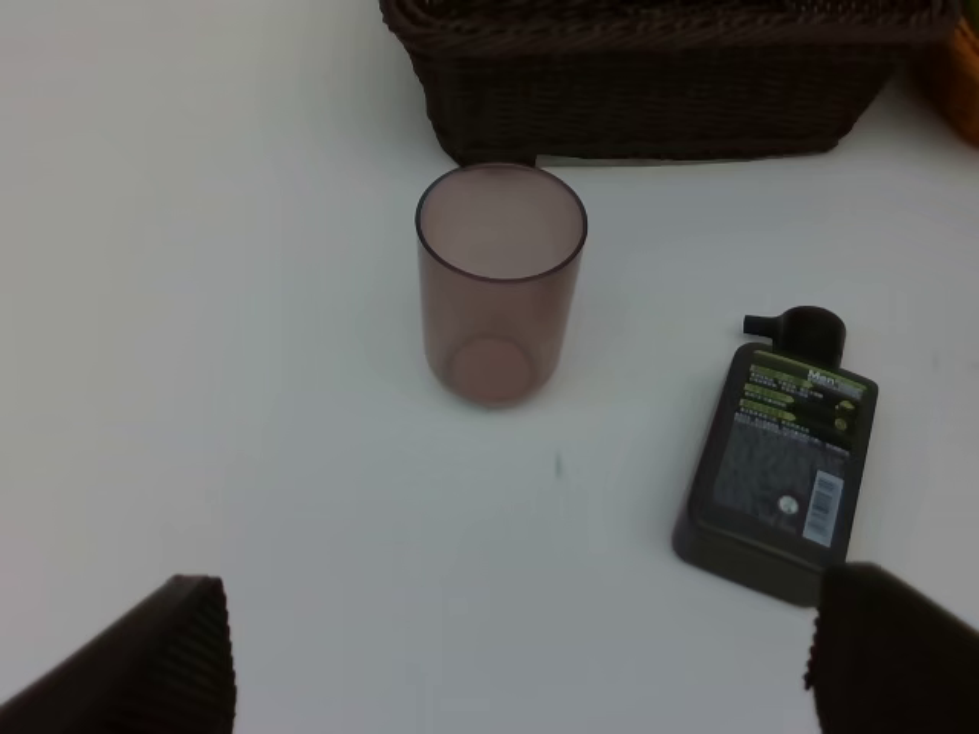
To slide the dark brown basket seen at (695, 80) toward the centre of the photo, which side of it should you push on, right or left?

right

If the dark brown basket seen at (695, 80) were knocked straight sideways toward the closer of the photo's left and right edges, which edge would it head for, right or left?

right

